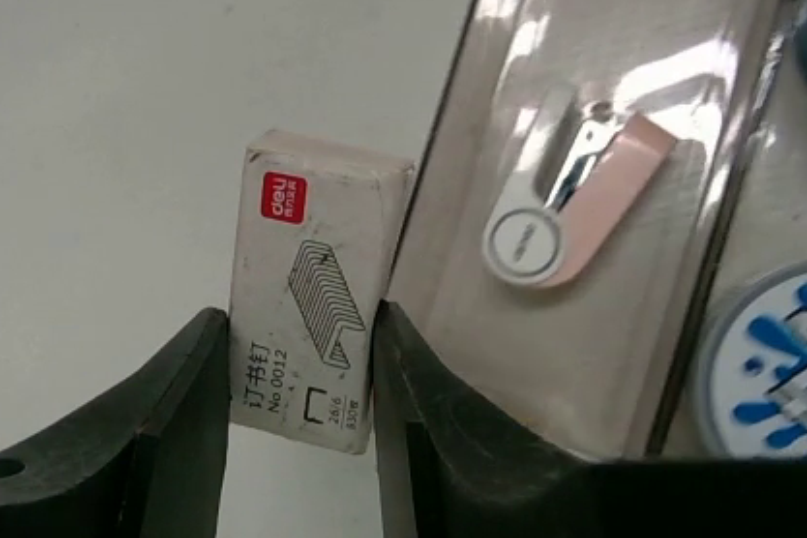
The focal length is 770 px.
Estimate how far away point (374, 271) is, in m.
0.131
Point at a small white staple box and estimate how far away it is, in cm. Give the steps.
Location: (320, 217)
Opposite edges: (284, 433), (332, 143)
Size in pixels = √((332 − 284)² + (433 − 143)²) = 294 px
Physical size ≈ 5.4 cm
Depth = focal length × physical size / size in pixels = 770 × 5.4 / 294 = 14.1 cm
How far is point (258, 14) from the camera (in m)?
0.307
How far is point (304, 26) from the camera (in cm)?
29.9
